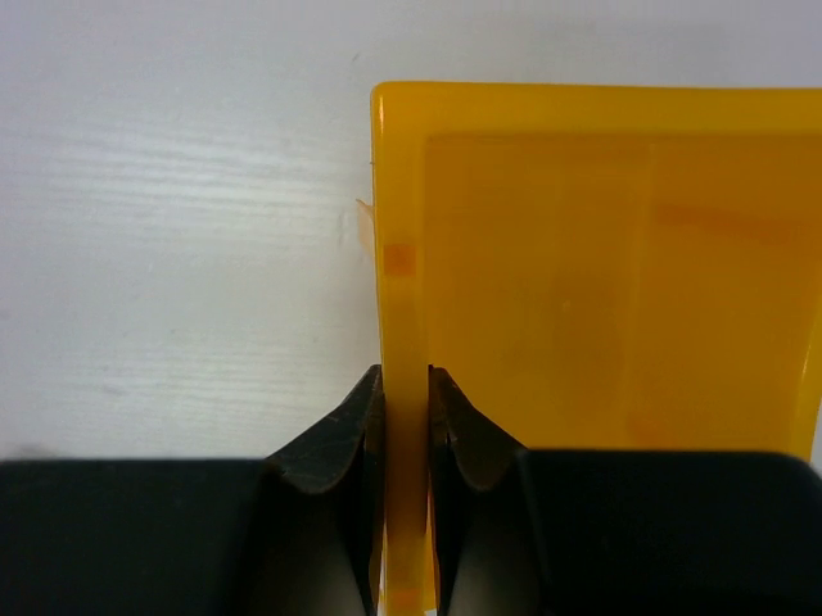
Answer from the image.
Q: Still short of the translucent yellow bin seen at (x=603, y=284) after the jaws advance 0.1 m straight ahead? (Y/N)
A: N
Q: can u tell if the translucent yellow bin seen at (x=603, y=284) is left or right of gripper
A: That's right.
